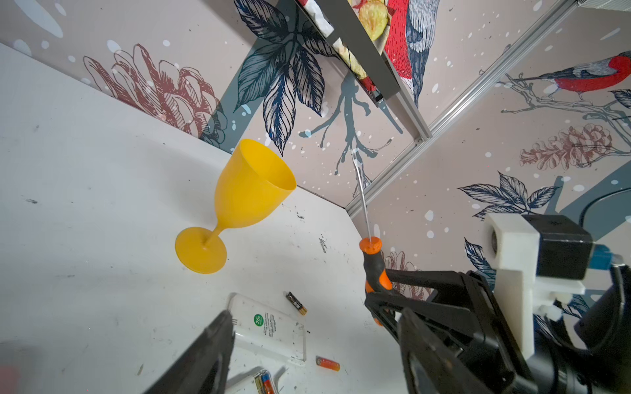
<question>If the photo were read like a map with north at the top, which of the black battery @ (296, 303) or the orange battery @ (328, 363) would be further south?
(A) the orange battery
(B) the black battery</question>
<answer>A</answer>
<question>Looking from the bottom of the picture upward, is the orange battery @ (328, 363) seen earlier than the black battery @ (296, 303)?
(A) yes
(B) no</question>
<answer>A</answer>
